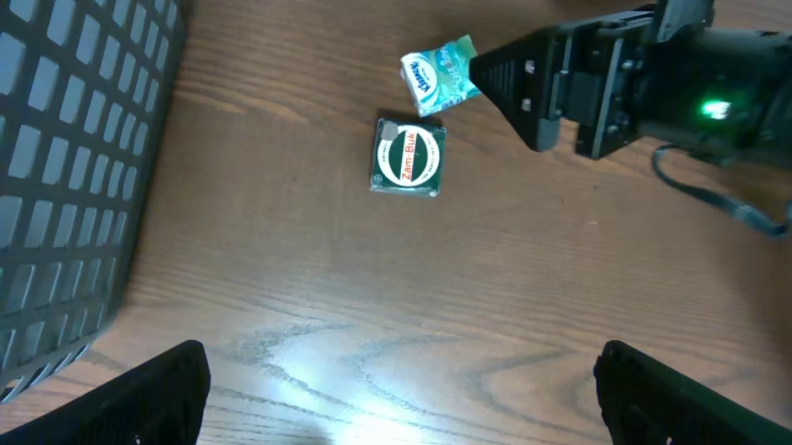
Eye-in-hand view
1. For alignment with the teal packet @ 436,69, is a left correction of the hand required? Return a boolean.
False
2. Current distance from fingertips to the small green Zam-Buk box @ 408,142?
Approximately 28.8 cm.
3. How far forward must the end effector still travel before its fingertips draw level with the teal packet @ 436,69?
Approximately 31.0 cm.
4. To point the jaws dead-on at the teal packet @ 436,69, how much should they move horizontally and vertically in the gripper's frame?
Right by 3.2 cm, up by 3.8 cm.
